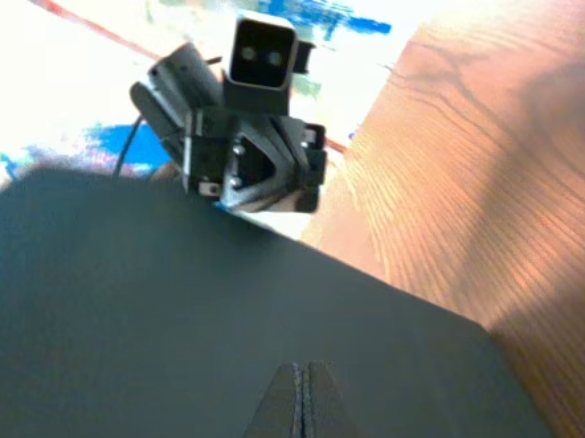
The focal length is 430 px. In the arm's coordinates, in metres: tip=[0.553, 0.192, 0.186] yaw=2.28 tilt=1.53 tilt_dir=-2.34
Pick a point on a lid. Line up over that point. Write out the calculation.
Lid: at (115, 305)
Where the gripper would land: right of the image
Error right in the image ≈ -0.070 m
Error up in the image ≈ 0.078 m
Image right, in the arm's axes = (cos(yaw), sin(yaw)) = (cos(2.28), sin(2.28)) = (-0.651, 0.759)
Image up, in the arm's axes = (-sin(yaw), cos(yaw)) = (-0.759, -0.651)
Move = error right × image right + error up × image up = -0.070 × (-0.651, 0.759) + 0.078 × (-0.759, -0.651) = (-0.014, -0.104) m
Target = tip + move = (0.553, 0.192) + (-0.014, -0.104) = (0.539, 0.088) m
Distance to move = √((-0.014)² + (-0.104)²) = 0.105 m
Already lined up (within 0.02 m)? 0.105 ≥ 0.02, so no
